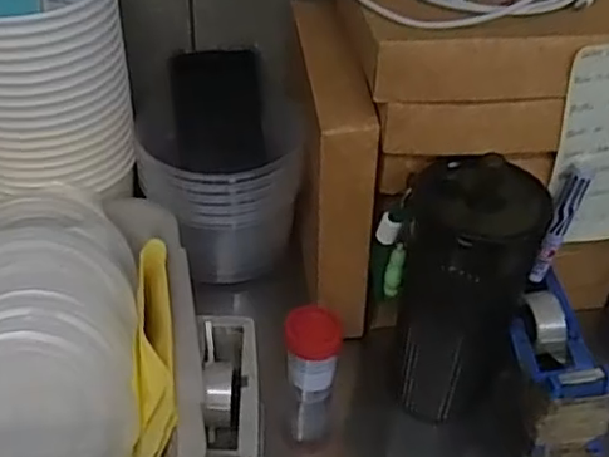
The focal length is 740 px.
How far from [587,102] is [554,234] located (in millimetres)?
96

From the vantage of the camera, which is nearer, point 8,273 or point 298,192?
point 8,273

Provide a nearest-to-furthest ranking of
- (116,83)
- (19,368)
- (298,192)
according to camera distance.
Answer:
(19,368)
(116,83)
(298,192)

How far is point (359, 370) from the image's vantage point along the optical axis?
25.37 inches

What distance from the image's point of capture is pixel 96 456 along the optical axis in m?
0.482

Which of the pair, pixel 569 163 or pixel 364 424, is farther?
pixel 364 424

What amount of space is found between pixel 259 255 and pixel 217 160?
0.094 m

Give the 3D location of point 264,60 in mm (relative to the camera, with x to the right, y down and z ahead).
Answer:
(-36, -152, 671)

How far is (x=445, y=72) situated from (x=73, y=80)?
271mm

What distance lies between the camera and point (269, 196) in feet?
2.068

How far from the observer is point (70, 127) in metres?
0.553

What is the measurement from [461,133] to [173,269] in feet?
0.722

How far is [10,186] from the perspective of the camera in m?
0.572

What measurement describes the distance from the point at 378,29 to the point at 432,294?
0.189m

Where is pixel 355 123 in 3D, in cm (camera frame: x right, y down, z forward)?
(3.4, -7.0, 49.3)

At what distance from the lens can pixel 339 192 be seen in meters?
0.515

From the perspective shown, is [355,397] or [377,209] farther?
[355,397]

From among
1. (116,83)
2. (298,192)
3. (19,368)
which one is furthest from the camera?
(298,192)

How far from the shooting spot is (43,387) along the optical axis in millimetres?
487

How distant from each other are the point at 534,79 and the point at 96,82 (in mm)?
316

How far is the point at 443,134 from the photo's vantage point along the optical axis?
0.483 metres

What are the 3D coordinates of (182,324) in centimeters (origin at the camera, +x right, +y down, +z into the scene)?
(-8.1, 6.4, 49.2)

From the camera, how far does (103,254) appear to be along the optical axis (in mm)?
529
